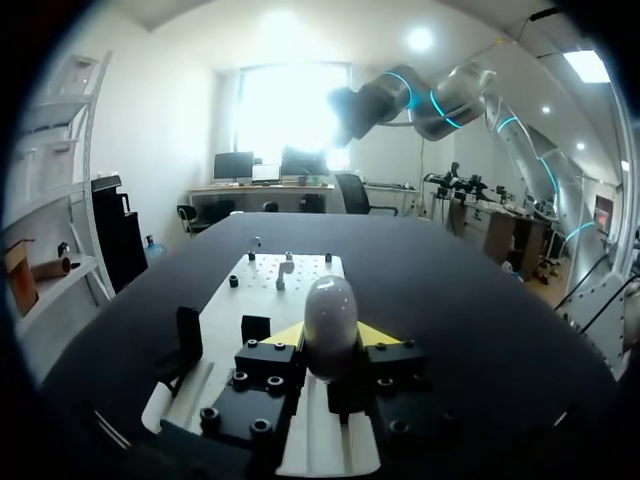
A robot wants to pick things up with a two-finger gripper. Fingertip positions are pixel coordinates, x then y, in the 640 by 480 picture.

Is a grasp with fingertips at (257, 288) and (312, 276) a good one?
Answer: Yes

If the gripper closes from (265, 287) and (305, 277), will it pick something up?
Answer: Yes

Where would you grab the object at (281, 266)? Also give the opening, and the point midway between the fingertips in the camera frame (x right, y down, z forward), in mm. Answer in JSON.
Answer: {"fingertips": [[273, 278], [297, 286]], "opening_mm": 35, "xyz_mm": [-52, 44, 240]}

